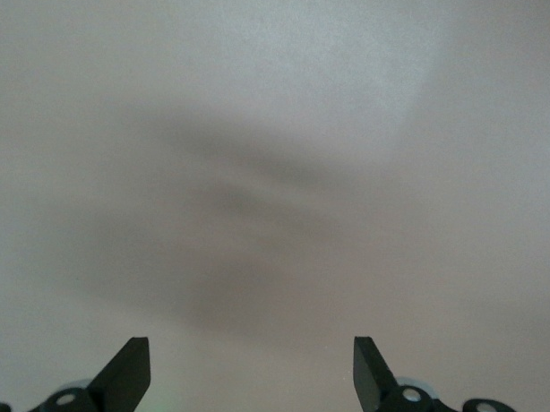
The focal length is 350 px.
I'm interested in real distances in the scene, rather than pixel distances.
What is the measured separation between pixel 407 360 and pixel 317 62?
0.45 meters

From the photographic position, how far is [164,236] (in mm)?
465

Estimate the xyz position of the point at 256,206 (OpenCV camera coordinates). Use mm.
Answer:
(-24, 1, 447)

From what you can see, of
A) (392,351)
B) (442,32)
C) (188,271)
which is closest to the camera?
(442,32)

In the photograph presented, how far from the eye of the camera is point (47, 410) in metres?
0.10

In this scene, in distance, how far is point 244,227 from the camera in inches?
17.98

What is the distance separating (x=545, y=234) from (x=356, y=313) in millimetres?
268

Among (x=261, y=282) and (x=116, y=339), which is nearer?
(x=261, y=282)

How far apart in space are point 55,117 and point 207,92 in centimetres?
18.9

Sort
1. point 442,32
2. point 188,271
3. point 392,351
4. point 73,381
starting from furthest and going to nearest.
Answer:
point 73,381
point 392,351
point 188,271
point 442,32

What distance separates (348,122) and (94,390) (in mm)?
368

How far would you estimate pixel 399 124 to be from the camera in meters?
0.41

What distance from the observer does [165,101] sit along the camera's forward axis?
0.41 metres

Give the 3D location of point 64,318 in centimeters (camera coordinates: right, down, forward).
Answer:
(-31.8, 16.9, 51.4)

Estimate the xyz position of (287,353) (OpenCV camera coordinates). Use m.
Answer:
(0.018, 0.225, 0.523)

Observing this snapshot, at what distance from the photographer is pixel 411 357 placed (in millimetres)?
521

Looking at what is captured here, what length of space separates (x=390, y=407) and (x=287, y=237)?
1.194 feet

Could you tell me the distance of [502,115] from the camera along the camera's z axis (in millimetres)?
402

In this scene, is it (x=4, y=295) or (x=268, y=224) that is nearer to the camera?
(x=268, y=224)

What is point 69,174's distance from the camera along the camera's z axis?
17.30 inches

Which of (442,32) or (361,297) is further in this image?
(361,297)

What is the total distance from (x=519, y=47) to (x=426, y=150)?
14.1cm

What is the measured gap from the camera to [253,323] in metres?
0.51
